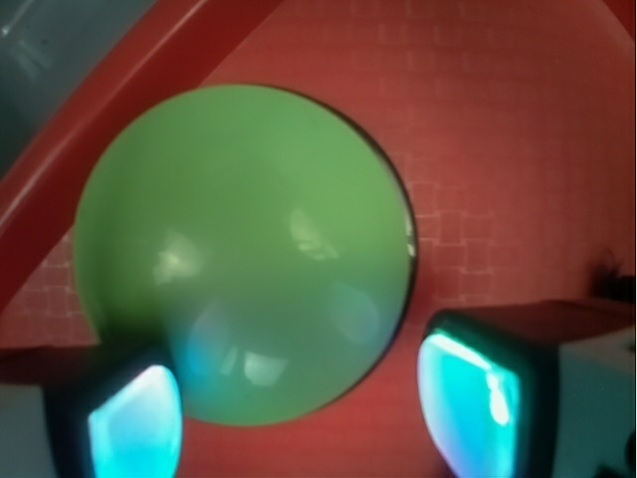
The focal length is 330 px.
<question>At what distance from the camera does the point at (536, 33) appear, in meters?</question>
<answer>0.091 meters.</answer>
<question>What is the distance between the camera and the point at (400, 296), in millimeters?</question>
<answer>63 millimeters.</answer>
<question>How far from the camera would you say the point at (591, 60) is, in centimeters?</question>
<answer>9.1 centimeters.</answer>
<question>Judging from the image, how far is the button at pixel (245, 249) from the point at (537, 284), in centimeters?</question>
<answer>8.7 centimeters.</answer>
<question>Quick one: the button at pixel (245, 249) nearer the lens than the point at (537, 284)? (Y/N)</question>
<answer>Y.</answer>
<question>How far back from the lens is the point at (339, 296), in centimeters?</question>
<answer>6.2 centimeters.</answer>
